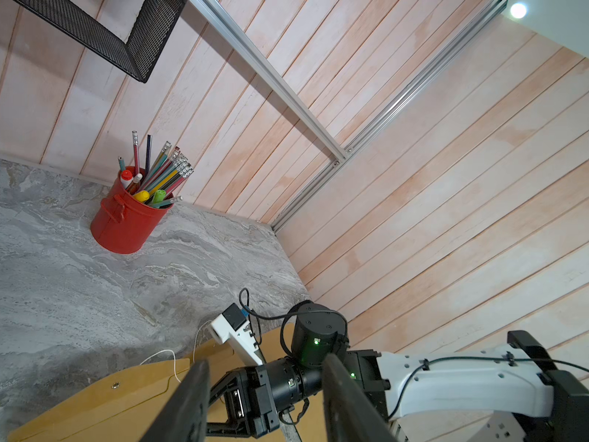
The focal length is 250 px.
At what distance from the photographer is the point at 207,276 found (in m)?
0.535

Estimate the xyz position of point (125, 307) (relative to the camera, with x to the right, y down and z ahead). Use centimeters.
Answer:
(-26.3, 12.5, 35.4)

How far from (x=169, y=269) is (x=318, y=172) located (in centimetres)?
67.3

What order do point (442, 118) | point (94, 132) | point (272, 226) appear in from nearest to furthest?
point (94, 132), point (442, 118), point (272, 226)

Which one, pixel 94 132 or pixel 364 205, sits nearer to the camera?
pixel 94 132

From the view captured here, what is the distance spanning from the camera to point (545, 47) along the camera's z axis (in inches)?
29.60

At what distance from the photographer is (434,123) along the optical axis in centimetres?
85.0

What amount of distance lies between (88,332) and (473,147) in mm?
993

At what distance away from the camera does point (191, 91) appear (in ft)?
1.640

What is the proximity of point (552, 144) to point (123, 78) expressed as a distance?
3.299 ft

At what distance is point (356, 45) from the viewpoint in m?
0.665

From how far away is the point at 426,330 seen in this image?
78.6cm

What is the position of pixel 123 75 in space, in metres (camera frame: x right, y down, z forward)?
(-0.302, -0.240, 0.409)

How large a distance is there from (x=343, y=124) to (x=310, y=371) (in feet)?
2.402

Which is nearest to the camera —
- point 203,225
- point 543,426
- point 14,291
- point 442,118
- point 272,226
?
point 14,291

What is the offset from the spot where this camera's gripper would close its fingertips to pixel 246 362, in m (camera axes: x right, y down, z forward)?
(-0.052, 0.121, 0.222)

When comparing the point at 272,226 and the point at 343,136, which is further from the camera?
the point at 272,226

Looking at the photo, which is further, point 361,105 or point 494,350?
point 361,105

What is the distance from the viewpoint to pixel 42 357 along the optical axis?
247 millimetres

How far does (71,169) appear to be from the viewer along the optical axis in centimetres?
44.8

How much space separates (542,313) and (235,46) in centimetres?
90.8

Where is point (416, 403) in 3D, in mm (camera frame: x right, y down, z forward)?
(151, 214, 326)

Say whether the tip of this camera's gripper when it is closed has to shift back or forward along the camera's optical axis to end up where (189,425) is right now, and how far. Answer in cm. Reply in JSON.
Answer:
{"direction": "back", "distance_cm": 2.8}

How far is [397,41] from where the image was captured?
0.733m

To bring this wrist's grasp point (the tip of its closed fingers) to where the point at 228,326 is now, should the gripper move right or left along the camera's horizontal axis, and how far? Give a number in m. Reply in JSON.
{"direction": "left", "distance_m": 0.073}

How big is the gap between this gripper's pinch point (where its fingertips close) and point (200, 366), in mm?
25

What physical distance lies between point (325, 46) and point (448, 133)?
1.547ft
